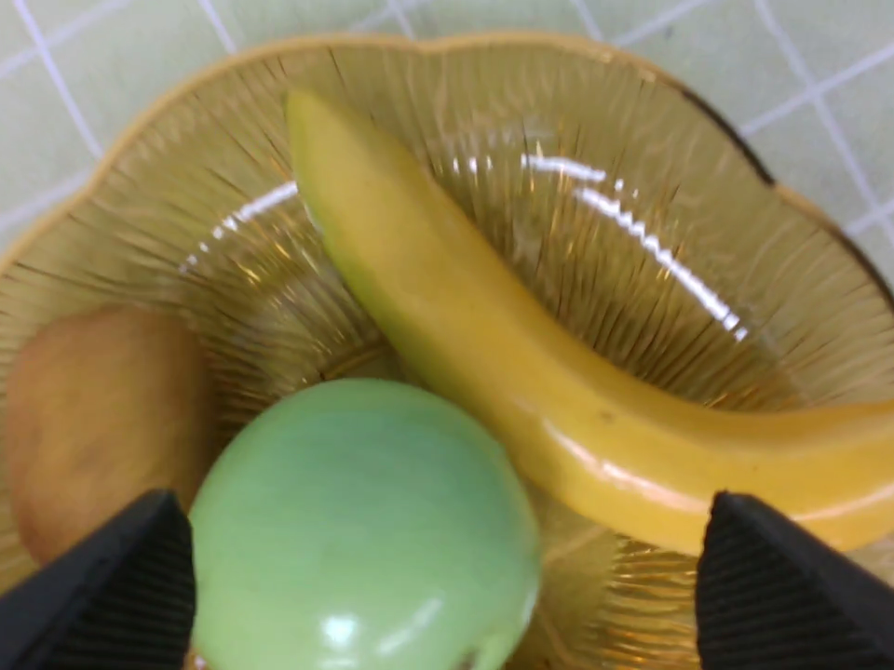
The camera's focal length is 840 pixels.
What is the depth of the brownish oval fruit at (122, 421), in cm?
19.9
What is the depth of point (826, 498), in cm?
19.4
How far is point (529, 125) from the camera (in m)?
0.217
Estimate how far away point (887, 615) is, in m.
0.083
